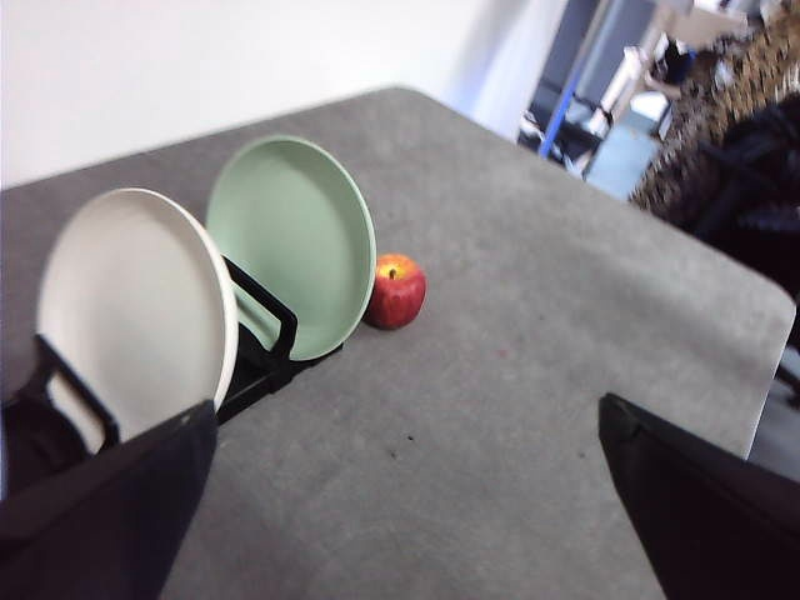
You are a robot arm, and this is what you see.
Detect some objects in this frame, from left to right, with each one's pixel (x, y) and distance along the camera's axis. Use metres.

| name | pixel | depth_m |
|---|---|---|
| black dish rack | [53, 440] | 0.429 |
| white plate | [135, 294] | 0.448 |
| green plate | [283, 209] | 0.536 |
| red apple | [398, 296] | 0.576 |

